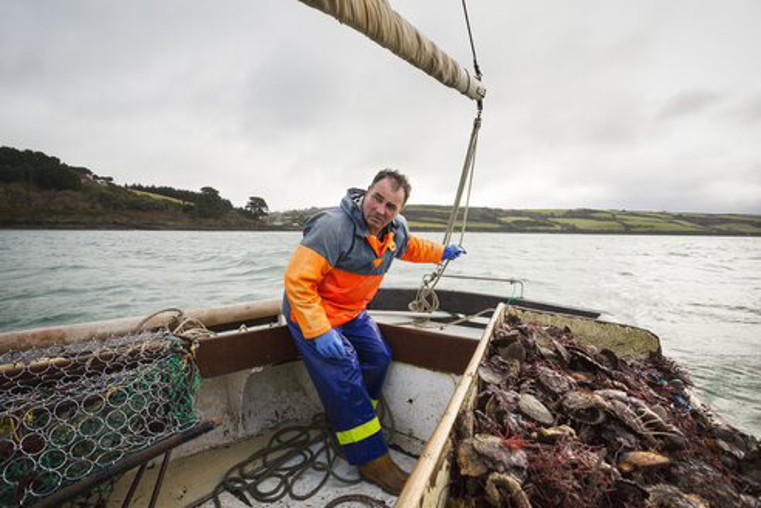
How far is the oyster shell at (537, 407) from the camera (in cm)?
160.9
